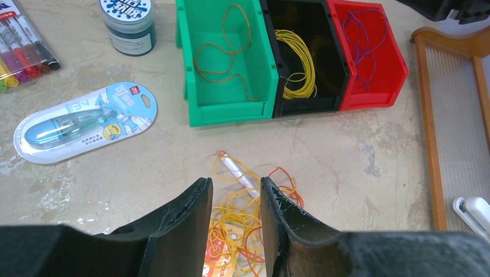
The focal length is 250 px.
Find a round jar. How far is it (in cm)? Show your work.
Position in the image: (128, 14)
Opposite edges: (107, 27), (154, 27)
Apparent size = 154 - 107 = 47 px
Actual size: about 5.8 cm
Depth = focal length * actual size / apparent size = 250 * 5.8 / 47 = 30.9 cm
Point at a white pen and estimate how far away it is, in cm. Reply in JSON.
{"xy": [227, 161], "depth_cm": 35.7}
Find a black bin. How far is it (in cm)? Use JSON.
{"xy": [301, 17], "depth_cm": 42.2}
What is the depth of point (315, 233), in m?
0.070
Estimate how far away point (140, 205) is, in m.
0.315
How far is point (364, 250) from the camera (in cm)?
3.1
